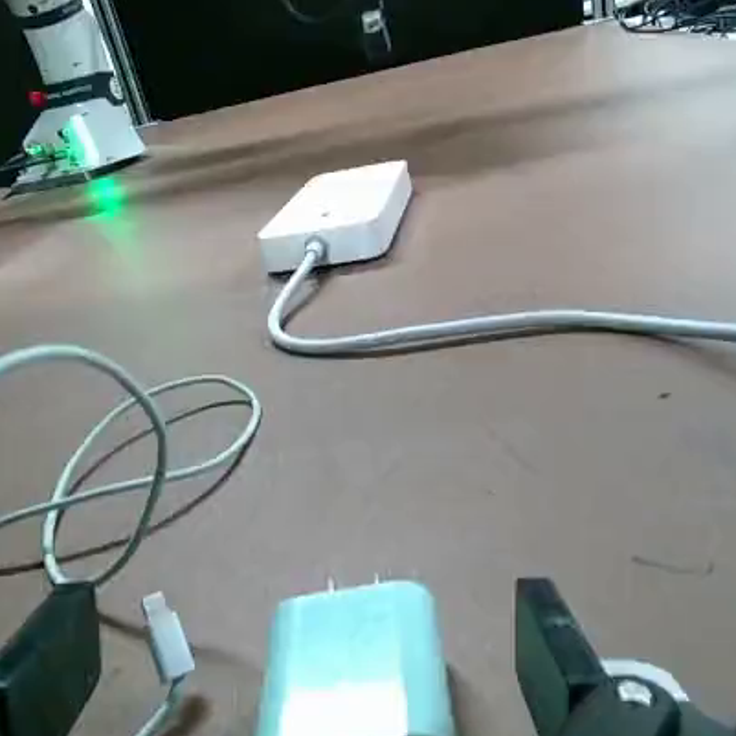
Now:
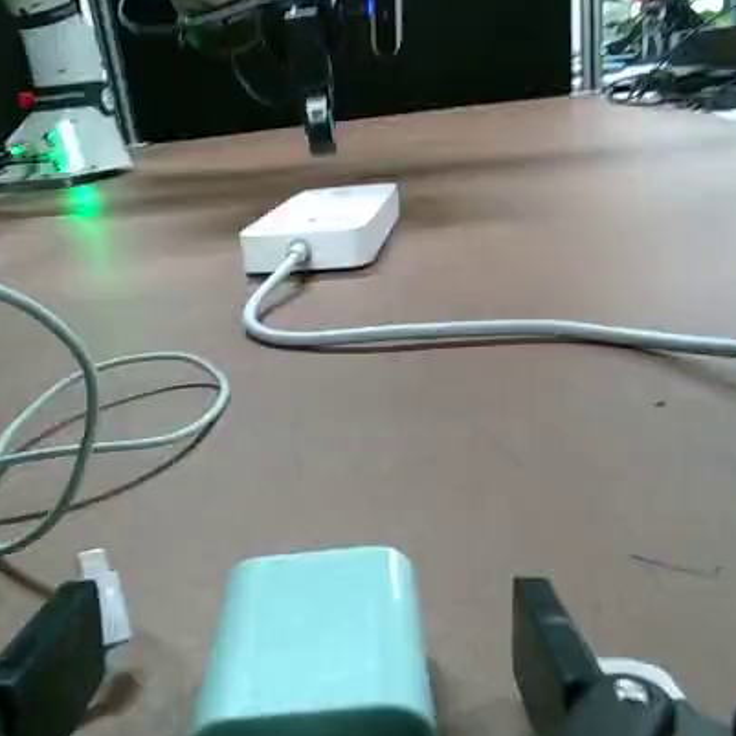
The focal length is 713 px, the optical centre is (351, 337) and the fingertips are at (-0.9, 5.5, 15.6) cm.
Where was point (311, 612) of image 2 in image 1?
[345, 651]
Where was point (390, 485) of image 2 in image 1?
[413, 501]
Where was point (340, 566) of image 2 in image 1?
[367, 602]
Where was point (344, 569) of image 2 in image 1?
[370, 606]
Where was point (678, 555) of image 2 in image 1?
[677, 553]
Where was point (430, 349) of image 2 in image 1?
[447, 348]
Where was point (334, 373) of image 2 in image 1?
[358, 381]
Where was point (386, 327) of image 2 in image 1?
[403, 329]
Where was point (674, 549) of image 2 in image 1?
[673, 549]
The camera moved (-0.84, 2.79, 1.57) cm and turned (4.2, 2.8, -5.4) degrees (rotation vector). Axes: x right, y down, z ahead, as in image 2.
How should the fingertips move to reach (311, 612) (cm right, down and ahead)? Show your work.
In image 1: (345, 651)
Lens distortion: small
Without the rotation = (345, 651) rotated by (-4.2, -2.8, 5.4) degrees = (276, 713)
Shift in y = 713 - 612 = 101 px
Pixels from centre = 713 - 337 = 376 px
Depth = (focal length · move down - pixels from centre · move ahead) / shift = (713 · 2.79 - 376 · 1.57) / 101 = (1989.27 - 590.32) / 101 = 1398.95 / 101 = 13.9 cm
Right of the camera = (x - centre x) · depth / focal length = (311 - 351) · 13.9 / 713 = -0.8 cm
Down from the camera = (y - centre y) · depth / focal length = (612 - 337) · 13.9 / 713 = 5.4 cm
Offset = (right, down, depth) - fingertips = (-0.8, 5.4, 13.9) - (-0.9, 5.5, 15.6) = (0.1, -0.1, -1.7) cm
Between the fingers? yes
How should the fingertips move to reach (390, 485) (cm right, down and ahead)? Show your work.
In image 1: (413, 501)
Lens distortion: small
Without the rotation = (413, 501) rotated by (-4.2, -2.8, 5.4) degrees = (360, 560)
Shift in y = 560 - 485 = 75 px
Pixels from centre = 560 - 337 = 223 px
Depth = (focal length · move down - pixels from centre · move ahead) / shift = (713 · 2.79 - 223 · 1.57) / 75 = (1989.27 - 350.11) / 75 = 1639.16 / 75 = 21.9 cm
Right of the camera = (x - centre x) · depth / focal length = (390 - 351) · 21.9 / 713 = 1.2 cm
Down from the camera = (y - centre y) · depth / focal length = (485 - 337) · 21.9 / 713 = 4.5 cm
Offset = (right, down, depth) - fingertips = (1.2, 4.5, 21.9) - (-0.9, 5.5, 15.6) = (2.1, -1.0, 6.3) cm
Between the fingers? no
